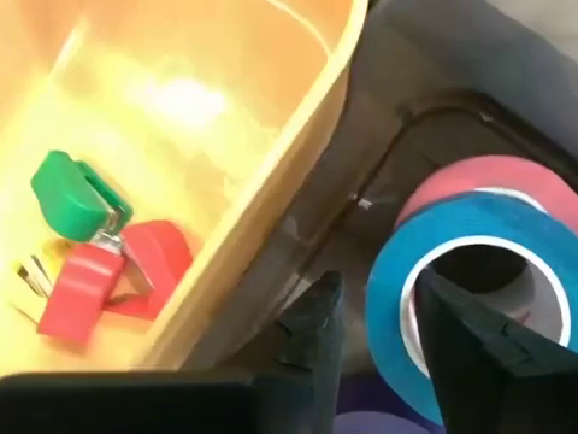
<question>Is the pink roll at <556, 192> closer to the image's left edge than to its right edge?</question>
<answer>no</answer>
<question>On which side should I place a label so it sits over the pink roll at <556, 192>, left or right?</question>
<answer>right</answer>
